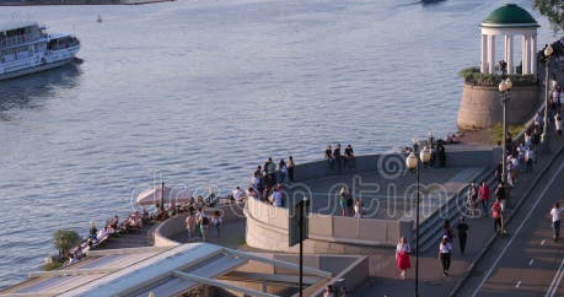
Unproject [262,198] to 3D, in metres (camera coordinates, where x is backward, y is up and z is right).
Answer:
(-34.10, -1.49, -0.59)

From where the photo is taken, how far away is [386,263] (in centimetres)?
2779

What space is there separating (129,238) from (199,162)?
19892 mm

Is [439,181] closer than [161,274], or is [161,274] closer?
[161,274]

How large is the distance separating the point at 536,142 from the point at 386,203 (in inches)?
419

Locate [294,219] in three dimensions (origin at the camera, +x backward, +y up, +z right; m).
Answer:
(-24.14, -1.50, 0.26)

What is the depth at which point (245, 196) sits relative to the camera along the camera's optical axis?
38.8 metres

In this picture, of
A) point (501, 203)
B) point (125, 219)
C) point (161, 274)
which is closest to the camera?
point (161, 274)

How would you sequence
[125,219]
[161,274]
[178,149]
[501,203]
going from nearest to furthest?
[161,274]
[501,203]
[125,219]
[178,149]

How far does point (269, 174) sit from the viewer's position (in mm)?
35675

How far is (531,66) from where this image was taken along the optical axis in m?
54.7

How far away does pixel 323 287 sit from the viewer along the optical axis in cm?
2465

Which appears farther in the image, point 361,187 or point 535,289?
point 361,187

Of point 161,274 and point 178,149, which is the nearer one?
point 161,274

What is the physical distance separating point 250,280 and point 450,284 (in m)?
4.56

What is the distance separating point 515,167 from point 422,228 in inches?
319

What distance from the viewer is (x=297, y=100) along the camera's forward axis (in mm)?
75070

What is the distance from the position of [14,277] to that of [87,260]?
12359mm

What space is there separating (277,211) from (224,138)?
32.3 m

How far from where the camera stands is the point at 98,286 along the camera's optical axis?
2287 cm

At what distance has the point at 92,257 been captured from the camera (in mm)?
29555

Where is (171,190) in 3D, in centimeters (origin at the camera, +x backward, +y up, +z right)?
(-4158, -154, -402)

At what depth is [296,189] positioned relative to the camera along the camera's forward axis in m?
35.9
